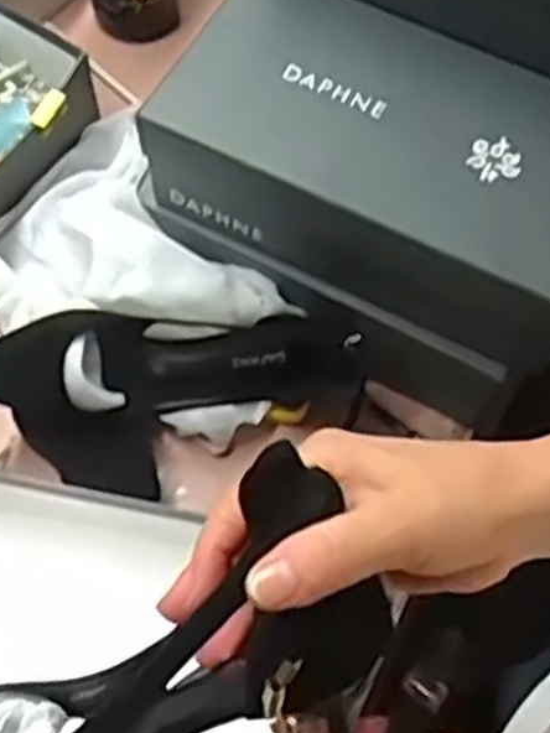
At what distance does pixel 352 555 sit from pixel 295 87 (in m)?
0.374

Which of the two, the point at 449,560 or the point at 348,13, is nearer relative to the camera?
the point at 449,560

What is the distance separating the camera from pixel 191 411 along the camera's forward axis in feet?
2.233

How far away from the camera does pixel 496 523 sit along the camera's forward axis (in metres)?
0.333

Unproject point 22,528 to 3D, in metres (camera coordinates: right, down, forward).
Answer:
(-0.165, 0.106, 0.631)

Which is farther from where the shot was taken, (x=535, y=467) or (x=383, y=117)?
(x=383, y=117)

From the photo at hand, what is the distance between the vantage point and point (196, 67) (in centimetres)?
58.8

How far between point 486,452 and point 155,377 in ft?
1.213

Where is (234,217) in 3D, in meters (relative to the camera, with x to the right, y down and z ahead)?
(-0.027, -0.102, 0.645)

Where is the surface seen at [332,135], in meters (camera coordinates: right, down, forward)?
(0.036, -0.145, 0.590)

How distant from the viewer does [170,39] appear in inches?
34.33

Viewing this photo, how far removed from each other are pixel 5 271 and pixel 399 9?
1.101ft

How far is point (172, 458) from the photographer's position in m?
0.713

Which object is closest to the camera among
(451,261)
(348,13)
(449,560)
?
(449,560)

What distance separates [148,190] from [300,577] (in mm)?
418

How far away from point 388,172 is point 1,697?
1.180 feet

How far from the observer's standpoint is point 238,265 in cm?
68.1

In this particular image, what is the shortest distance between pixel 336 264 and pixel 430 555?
0.325 meters

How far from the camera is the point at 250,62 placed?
1.981 ft

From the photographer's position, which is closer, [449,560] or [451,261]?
[449,560]

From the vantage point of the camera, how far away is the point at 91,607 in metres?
0.638

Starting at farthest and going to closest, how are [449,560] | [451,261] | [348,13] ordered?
[348,13]
[451,261]
[449,560]

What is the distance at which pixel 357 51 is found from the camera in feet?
1.998
